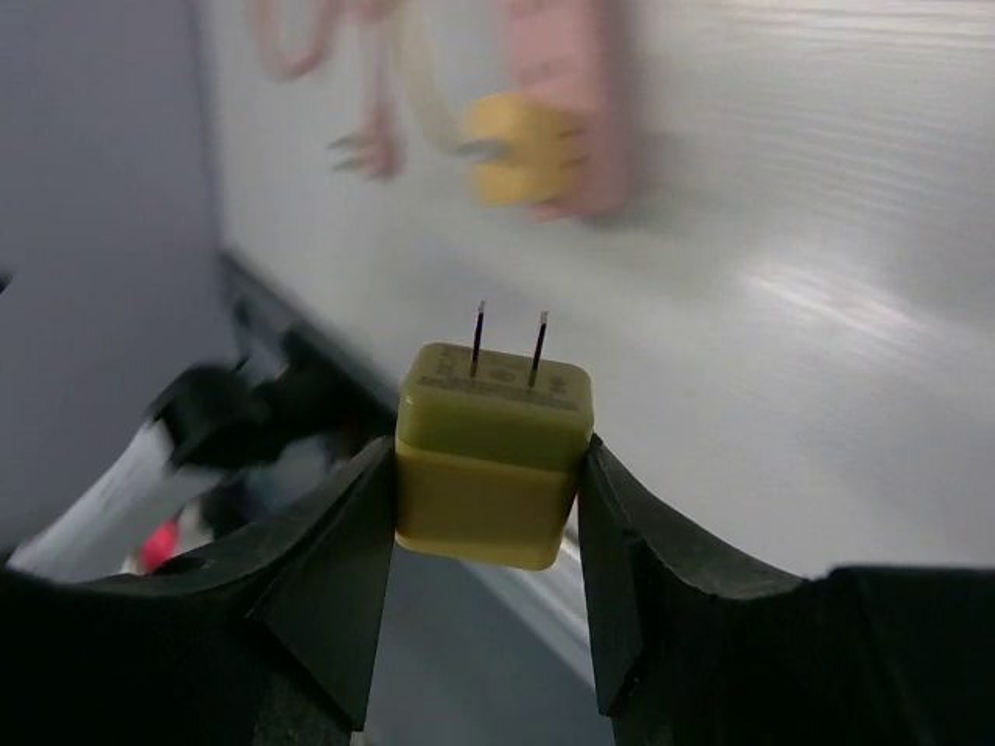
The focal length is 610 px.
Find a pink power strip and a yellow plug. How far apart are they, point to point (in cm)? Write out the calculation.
Pink power strip: pixel (568, 55), depth ~ 27.3 cm
Yellow plug: pixel (537, 170), depth ~ 26.6 cm
Difference in the image plane ~ 5.6 cm
Depth difference = 27.3 - 26.6 = 0.7 cm
Total distance = sqrt(difference in the image plane**2 + depth difference**2) = sqrt(5.6**2 + 0.7**2) = 5.6 cm
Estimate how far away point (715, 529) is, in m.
0.308
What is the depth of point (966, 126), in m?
0.194
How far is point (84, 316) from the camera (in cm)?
68.0
